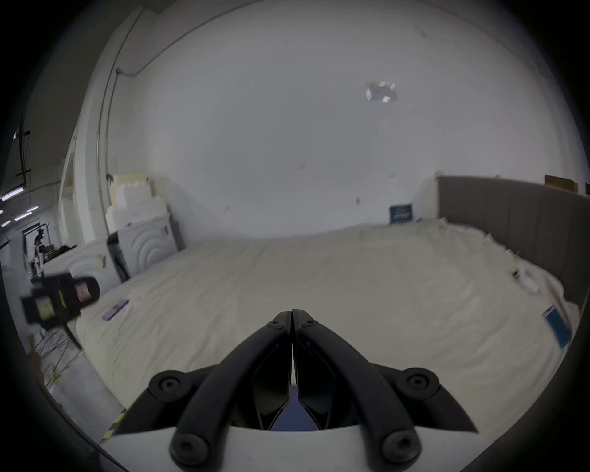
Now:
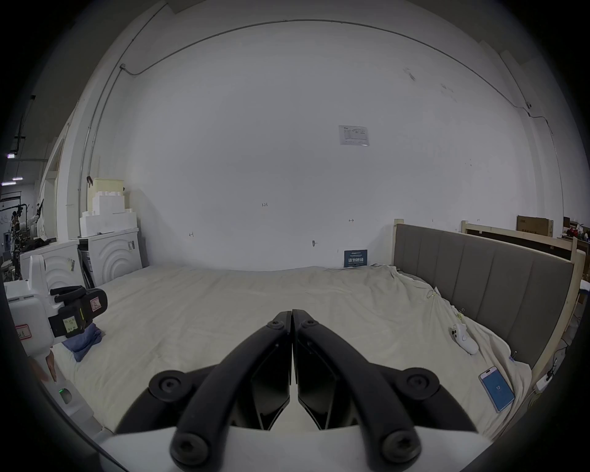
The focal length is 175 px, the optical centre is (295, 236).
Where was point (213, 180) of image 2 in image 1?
[243, 149]
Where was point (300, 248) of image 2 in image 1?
[345, 207]
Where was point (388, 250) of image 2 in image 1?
[431, 204]
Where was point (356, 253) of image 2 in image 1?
[401, 208]
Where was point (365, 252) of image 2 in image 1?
[410, 206]
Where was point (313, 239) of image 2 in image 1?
[357, 198]
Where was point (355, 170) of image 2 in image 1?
[390, 124]
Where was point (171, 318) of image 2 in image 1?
[222, 291]
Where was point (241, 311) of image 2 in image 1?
[300, 272]
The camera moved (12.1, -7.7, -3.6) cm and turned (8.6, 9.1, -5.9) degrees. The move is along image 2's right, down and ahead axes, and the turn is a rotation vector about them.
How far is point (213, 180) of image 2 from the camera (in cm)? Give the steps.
Same point in image 1: (243, 149)
Lens distortion: too large to triangulate
Depth by eye ≈ 118.2 cm
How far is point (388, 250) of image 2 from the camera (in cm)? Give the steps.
Same point in image 1: (431, 204)
Lens distortion: too large to triangulate
Depth by eye ≈ 118.4 cm
